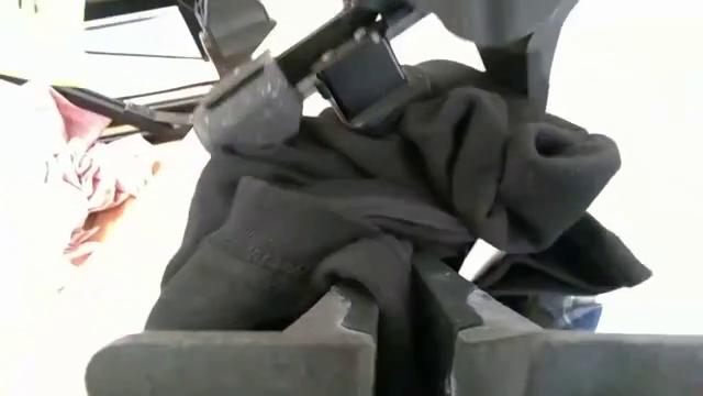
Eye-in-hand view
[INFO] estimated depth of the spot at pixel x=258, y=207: 4in
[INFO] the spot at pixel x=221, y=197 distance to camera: 4in
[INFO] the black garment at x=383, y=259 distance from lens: 3in
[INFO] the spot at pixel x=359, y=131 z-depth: 4in
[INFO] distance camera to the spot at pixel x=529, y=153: 4in
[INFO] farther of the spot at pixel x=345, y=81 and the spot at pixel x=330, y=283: the spot at pixel x=345, y=81
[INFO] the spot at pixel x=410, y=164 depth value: 4in
